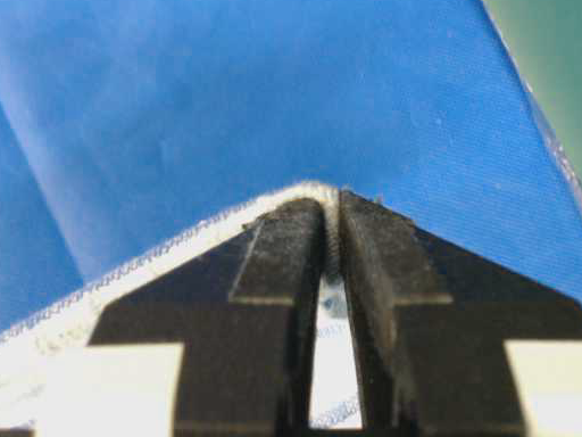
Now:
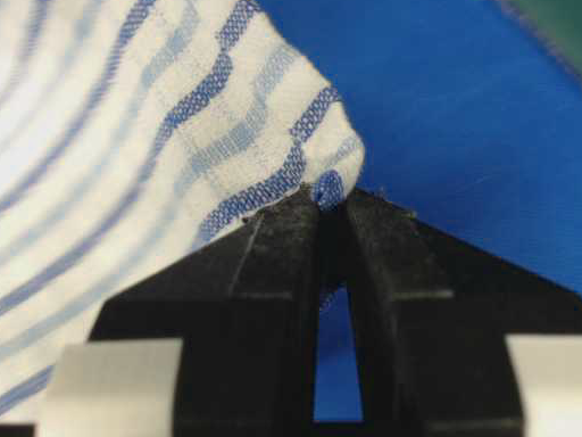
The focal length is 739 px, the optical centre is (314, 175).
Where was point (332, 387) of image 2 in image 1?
out of view
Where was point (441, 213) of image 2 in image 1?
out of view
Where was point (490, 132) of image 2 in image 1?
hidden
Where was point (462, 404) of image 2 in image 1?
on the gripper
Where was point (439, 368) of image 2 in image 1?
on the gripper
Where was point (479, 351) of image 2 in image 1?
on the gripper
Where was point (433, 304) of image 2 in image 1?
on the gripper
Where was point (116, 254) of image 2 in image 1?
out of view
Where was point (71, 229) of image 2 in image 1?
out of view
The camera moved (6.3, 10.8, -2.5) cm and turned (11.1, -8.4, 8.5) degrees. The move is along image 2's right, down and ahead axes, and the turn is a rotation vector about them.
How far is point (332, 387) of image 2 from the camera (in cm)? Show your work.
Match in image 1: out of view, so can't triangulate
Depth by eye ≈ 21.0 cm
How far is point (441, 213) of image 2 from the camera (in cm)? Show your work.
Match in image 1: out of view, so can't triangulate
Depth by eye ≈ 22.7 cm
